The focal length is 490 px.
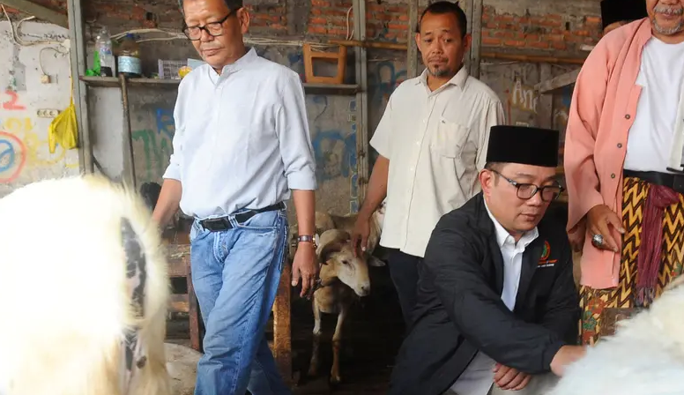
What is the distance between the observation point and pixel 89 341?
1191 mm

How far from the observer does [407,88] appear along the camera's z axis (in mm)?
3398

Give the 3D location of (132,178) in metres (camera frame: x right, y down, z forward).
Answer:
(-2.89, -0.25, 6.74)

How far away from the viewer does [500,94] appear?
7777 millimetres

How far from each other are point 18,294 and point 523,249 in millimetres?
1946

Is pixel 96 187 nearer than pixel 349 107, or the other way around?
pixel 96 187

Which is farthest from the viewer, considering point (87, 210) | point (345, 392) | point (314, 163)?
point (345, 392)

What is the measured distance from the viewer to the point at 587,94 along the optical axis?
2.28m

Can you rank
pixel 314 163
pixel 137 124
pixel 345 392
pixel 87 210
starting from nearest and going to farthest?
pixel 87 210
pixel 314 163
pixel 345 392
pixel 137 124

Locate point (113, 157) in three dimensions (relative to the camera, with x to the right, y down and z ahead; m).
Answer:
(-3.19, -0.55, 6.83)

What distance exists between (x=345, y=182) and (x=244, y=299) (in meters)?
5.26

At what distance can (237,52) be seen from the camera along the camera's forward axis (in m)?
2.38

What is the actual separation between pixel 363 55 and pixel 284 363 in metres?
4.99

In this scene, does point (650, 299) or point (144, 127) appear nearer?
point (650, 299)

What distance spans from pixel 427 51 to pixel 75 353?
2.56m

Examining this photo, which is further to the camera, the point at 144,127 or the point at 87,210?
the point at 144,127

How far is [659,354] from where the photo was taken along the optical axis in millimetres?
1252

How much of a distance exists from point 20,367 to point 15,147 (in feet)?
21.1

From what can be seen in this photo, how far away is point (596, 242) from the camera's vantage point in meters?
2.13

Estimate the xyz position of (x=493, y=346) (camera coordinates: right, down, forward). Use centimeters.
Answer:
(58, 57, 187)

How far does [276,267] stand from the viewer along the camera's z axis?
7.96ft

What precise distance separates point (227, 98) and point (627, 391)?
196 centimetres

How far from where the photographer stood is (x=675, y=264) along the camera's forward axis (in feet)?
6.65
